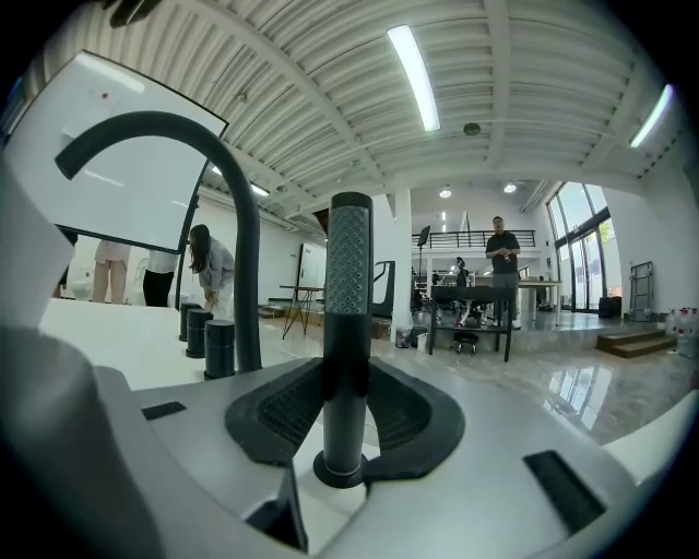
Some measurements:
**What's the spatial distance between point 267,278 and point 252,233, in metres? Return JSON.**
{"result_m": 4.82}

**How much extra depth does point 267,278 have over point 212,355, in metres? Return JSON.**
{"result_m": 4.26}

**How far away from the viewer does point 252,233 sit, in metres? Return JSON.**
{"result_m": 0.16}

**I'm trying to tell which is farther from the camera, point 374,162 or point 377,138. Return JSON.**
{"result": "point 374,162"}

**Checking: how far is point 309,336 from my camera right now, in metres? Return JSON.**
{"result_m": 2.46}

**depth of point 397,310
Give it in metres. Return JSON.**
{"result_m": 2.41}

